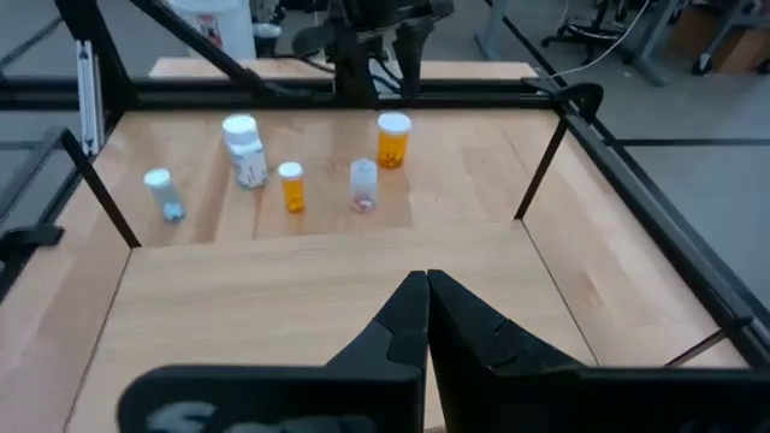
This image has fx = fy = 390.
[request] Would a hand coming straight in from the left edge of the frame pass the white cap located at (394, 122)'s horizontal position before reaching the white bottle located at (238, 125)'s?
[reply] no
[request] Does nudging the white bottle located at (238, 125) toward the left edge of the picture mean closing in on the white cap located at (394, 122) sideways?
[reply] no
